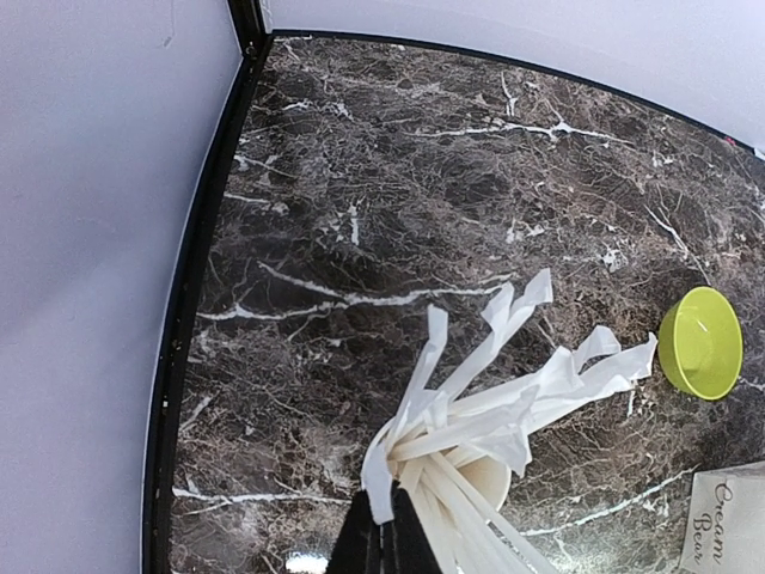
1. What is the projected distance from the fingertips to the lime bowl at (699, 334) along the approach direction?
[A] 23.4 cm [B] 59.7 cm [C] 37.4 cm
A
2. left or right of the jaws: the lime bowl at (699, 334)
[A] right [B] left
A
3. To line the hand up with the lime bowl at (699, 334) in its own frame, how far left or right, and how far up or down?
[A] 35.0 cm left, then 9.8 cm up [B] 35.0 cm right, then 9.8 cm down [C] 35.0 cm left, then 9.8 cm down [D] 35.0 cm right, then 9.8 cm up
B
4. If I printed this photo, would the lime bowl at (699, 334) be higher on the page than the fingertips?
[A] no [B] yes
B
